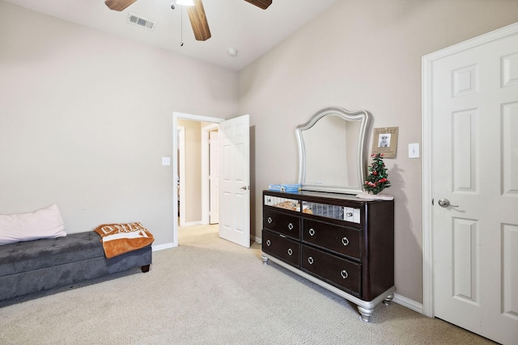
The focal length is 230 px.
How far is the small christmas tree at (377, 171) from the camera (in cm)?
201.4
